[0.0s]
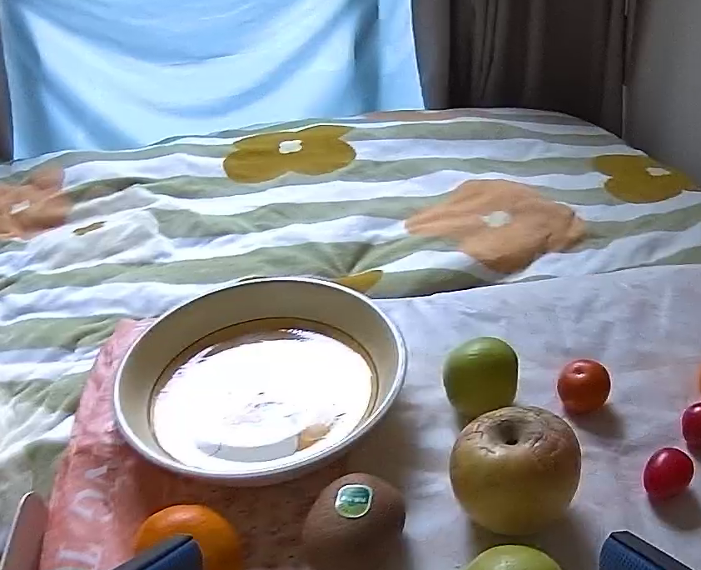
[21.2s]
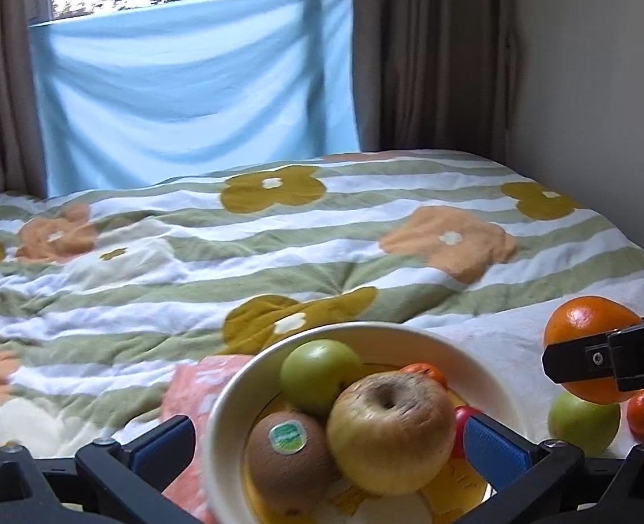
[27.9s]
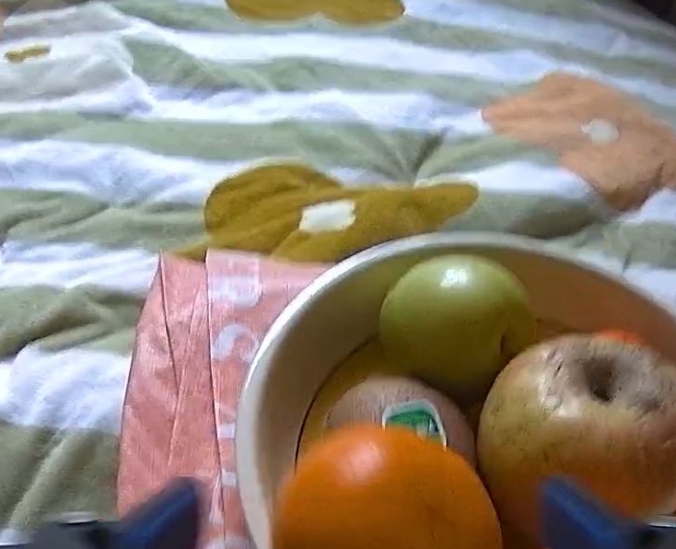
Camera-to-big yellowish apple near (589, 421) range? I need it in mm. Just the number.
180
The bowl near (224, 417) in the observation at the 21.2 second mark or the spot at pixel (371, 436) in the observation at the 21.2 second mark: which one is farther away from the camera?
bowl near (224, 417) in the observation at the 21.2 second mark
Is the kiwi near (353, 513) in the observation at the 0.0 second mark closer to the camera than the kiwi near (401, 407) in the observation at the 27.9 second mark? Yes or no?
No.
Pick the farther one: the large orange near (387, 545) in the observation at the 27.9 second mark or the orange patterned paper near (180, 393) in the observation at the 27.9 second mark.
orange patterned paper
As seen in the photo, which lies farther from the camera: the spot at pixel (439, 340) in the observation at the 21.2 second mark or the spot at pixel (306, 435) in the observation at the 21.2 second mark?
spot at pixel (439, 340) in the observation at the 21.2 second mark
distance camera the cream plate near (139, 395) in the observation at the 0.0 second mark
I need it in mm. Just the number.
416
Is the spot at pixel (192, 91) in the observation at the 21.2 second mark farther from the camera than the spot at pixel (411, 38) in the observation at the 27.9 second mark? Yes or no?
Yes.
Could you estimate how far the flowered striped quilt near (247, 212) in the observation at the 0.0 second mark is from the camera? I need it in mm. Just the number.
1076
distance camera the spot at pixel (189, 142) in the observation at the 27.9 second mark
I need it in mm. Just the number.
695
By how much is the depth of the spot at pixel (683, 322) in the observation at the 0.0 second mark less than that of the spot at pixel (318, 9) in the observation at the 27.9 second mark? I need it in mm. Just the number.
446
